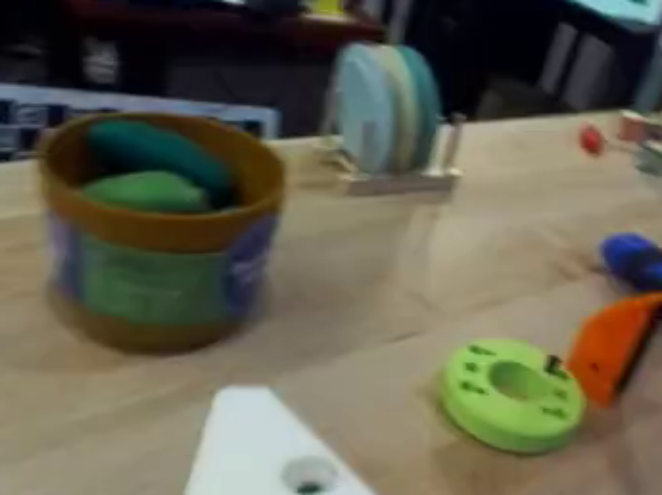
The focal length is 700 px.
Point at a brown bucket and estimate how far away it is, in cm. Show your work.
Location: (156, 273)
Edges: (50, 232), (273, 232)
Size in pixels = 273 - 50 = 223 px
Real size ≈ 12.0 cm
Distance from the camera = focal length * real size / size in pixels = 700 * 12.0 / 223 = 37.7 cm
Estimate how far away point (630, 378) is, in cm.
46.2
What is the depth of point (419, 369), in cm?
45.5
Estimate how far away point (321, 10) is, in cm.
163.8
